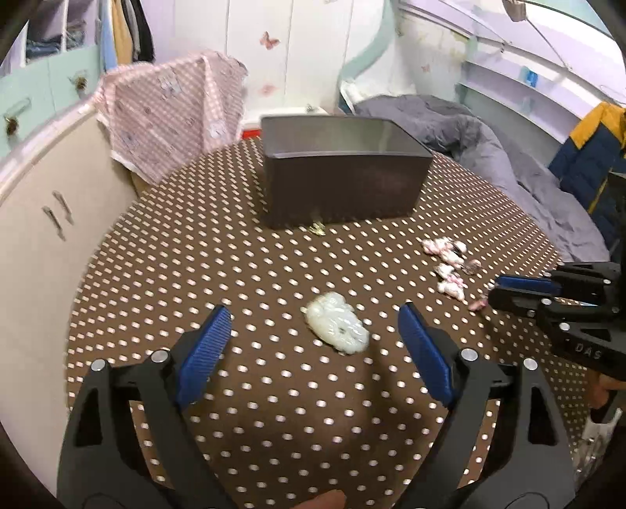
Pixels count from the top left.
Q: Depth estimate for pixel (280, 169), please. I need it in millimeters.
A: Roughly 159 millimeters from the viewpoint.
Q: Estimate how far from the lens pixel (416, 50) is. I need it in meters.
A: 1.282 meters from the camera.
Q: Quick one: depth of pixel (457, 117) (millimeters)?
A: It's roughly 898 millimeters from the lens.
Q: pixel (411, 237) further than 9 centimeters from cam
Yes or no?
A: yes
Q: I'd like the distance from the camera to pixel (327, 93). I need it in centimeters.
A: That's 148.0 centimeters.
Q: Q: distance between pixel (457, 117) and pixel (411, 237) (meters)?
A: Estimated: 1.094 meters.
